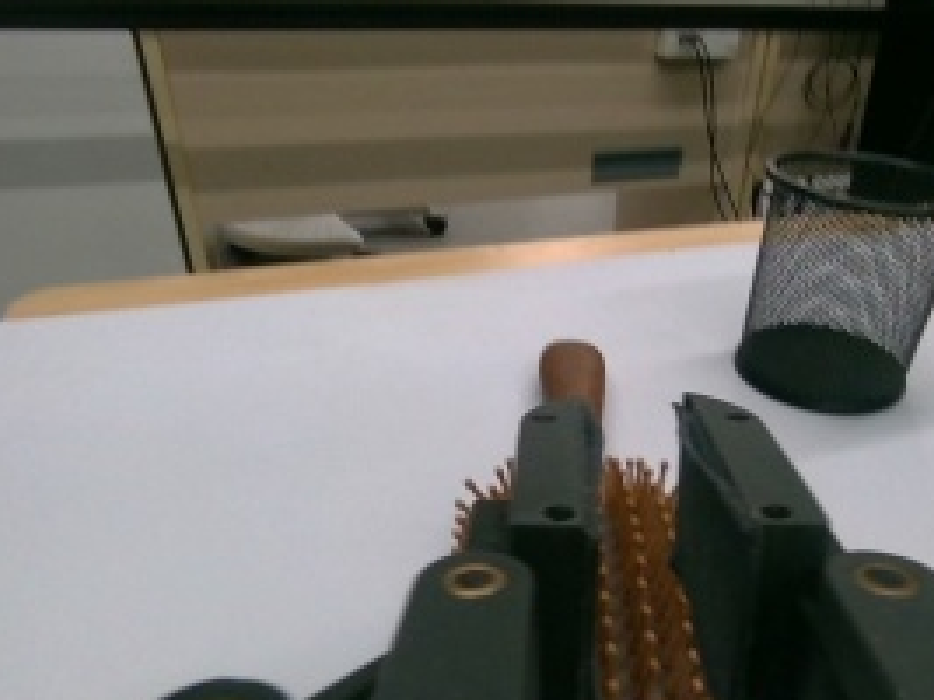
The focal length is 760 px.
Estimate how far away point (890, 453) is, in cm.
32.6
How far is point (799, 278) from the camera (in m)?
0.329
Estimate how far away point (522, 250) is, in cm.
55.4
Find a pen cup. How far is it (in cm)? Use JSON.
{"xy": [865, 215], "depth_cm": 30.0}
